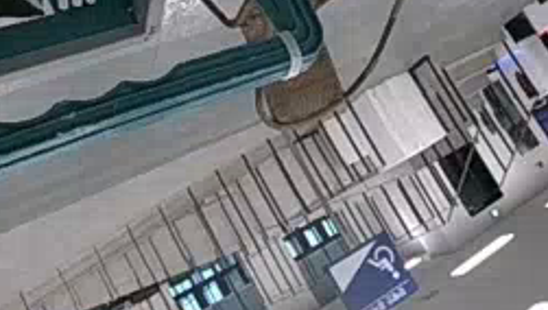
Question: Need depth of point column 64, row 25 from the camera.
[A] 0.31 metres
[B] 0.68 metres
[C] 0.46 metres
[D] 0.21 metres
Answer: A

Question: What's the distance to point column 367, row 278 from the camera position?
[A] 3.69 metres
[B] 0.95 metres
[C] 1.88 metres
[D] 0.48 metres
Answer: A

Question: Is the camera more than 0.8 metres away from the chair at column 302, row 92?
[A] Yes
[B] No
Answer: A

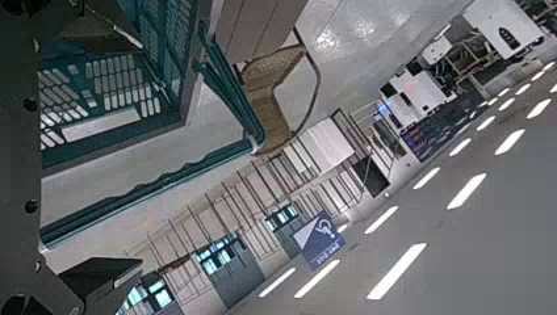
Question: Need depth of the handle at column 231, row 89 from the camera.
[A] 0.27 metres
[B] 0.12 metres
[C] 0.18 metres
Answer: A

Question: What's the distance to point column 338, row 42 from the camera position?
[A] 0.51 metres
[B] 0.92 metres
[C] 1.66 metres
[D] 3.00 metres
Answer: D

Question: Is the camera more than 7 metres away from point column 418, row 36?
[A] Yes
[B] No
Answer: B

